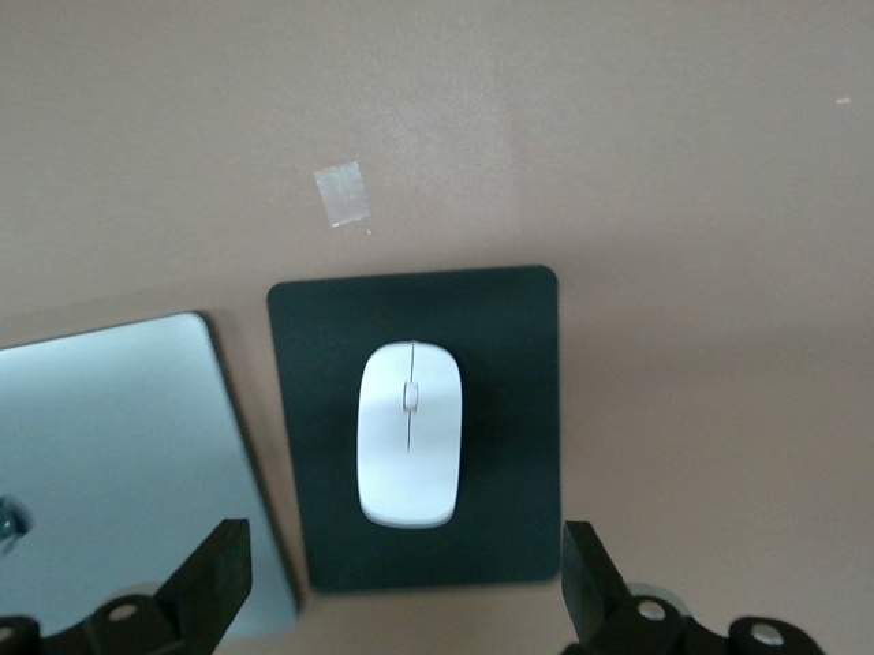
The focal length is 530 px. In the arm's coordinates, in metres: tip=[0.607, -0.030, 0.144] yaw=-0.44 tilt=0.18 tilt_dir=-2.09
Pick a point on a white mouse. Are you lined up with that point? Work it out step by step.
White mouse: pixel (411, 381)
Spot straight below the gripper: (425, 383)
Gap right in the picture ~ -0.007 m
Gap up in the picture ~ 0.001 m
Picture right, in the arm's axes = (cos(yaw), sin(yaw)) = (cos(-0.44), sin(-0.44)) = (0.905, -0.426)
Picture up, in the arm's axes = (-sin(yaw), cos(yaw)) = (0.426, 0.905)
Move = gap right * picture right + gap up * picture up = -0.007 * (0.905, -0.426) + 0.001 * (0.426, 0.905) = (-0.006, 0.004) m
Goal = tip + move = (0.607, -0.030) + (-0.006, 0.004) = (0.601, -0.026) m
Distance to move = sqrt((-0.006)**2 + 0.004**2) = 0.007 m
Lined up (within 0.02 m)? 0.007 < 0.02, so yes
